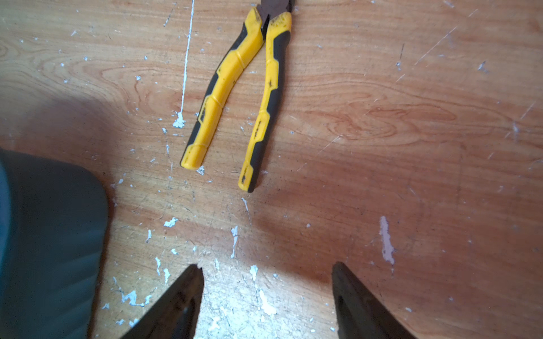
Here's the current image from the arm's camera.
<question>Give me the direct distance from pixel (140, 63) to pixel (346, 260). Answer in m. Tell me briefly.</question>
<answer>Approximately 0.23m.</answer>
<question>Check the photo: how much farther is pixel (140, 63) than pixel (449, 54)? Answer in m. Tell me briefly.</question>
<answer>by 0.04m</answer>
<question>What depth does the camera see the desk at (382, 117) at? Answer in m. Tell me briefly.</question>
<answer>Approximately 0.13m.</answer>
<question>How far is pixel (274, 244) located from pixel (458, 310)? Answer in m. Answer in a sentence.</question>
<answer>I get 0.12m.</answer>
<question>how far away is pixel (253, 205) from the camera in this shot
Answer in m. Tell me briefly.</question>
<answer>0.14m.</answer>
<question>the depth at pixel (346, 260)? Answer in m. Answer in a sentence.</question>
<answer>I'd estimate 0.13m.</answer>
<question>How far is pixel (274, 244) from where the picture was taken? Answer in m. Tell me briefly.</question>
<answer>Depth: 0.13m.</answer>
